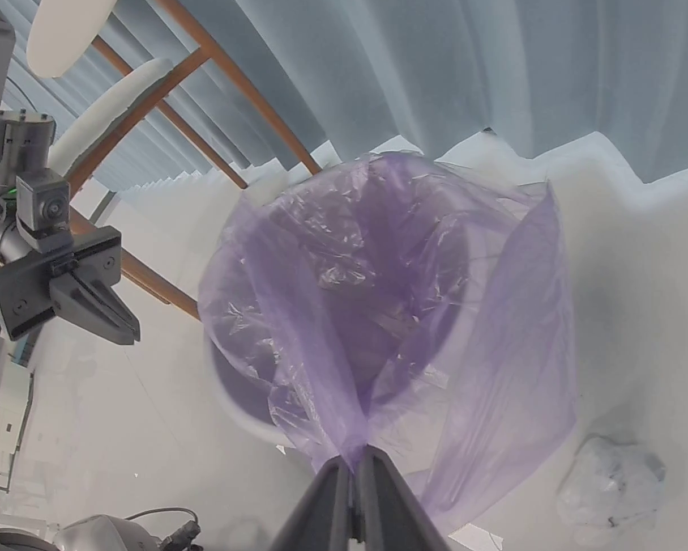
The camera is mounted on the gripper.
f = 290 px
estimated depth of the spot at (132, 181):
187.9 cm
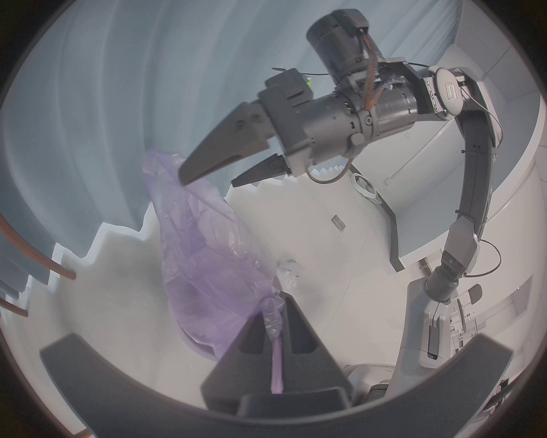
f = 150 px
estimated depth of the spot at (396, 212):
182.0 cm
